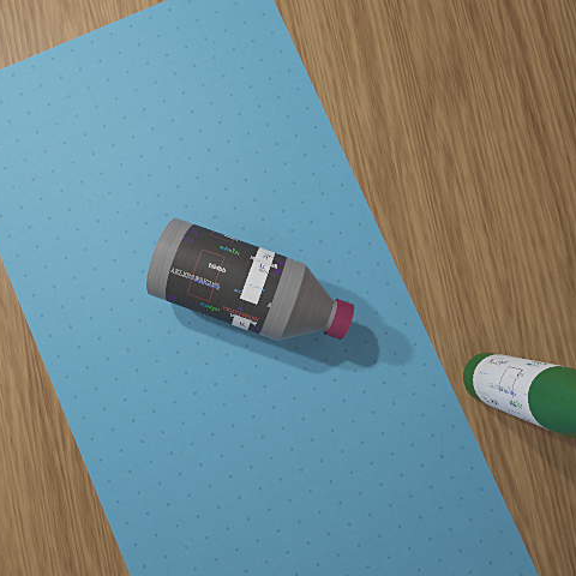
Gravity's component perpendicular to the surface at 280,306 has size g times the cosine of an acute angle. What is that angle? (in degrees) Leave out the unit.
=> 13
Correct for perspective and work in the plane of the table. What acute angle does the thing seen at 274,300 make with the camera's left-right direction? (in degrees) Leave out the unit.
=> 19
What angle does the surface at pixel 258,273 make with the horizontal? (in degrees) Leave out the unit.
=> 19
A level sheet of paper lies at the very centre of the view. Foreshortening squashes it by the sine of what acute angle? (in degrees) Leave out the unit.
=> 84
